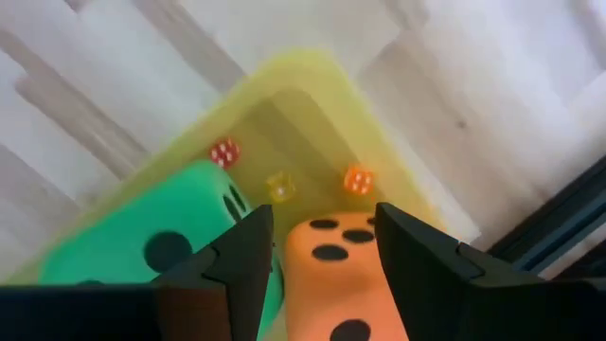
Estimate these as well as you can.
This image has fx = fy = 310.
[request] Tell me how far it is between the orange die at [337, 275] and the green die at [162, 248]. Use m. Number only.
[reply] 0.070
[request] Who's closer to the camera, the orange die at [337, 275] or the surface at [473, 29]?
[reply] orange die at [337, 275]
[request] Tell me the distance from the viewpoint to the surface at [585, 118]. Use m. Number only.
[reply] 0.195
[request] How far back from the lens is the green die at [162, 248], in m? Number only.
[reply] 0.112
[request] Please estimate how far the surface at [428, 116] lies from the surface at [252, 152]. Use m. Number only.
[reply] 0.110
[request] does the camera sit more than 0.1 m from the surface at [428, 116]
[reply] yes
